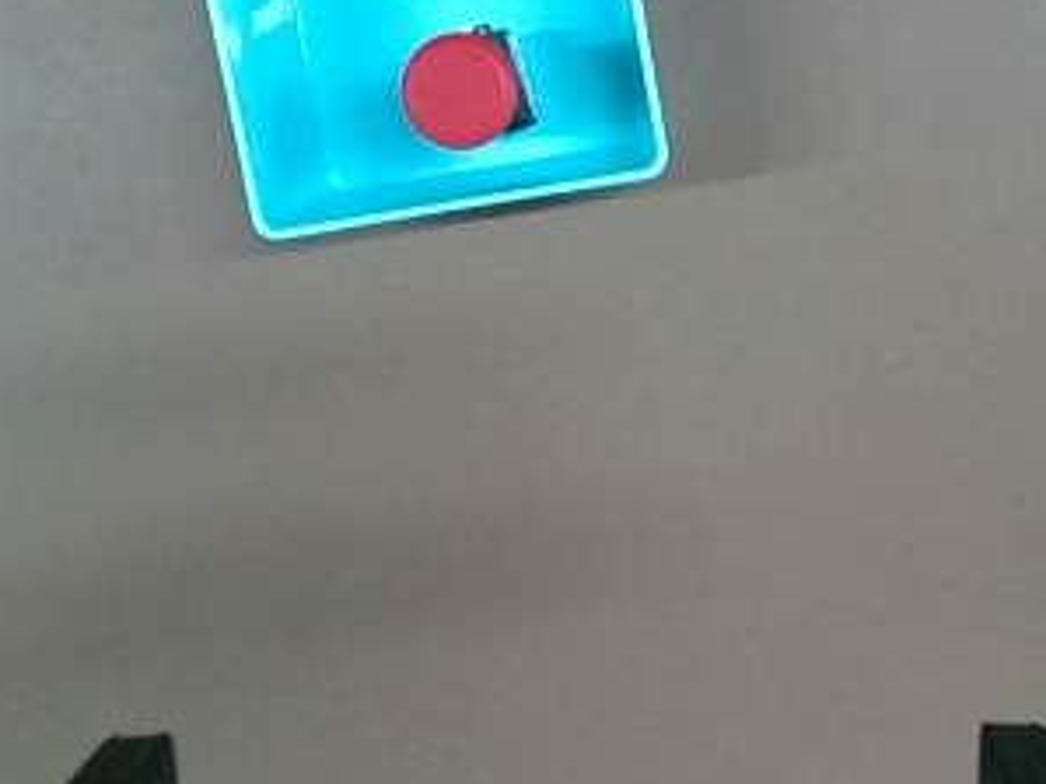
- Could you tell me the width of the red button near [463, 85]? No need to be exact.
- Looks like 4 cm.
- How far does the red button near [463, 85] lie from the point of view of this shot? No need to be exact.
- Somewhere near 45 cm.
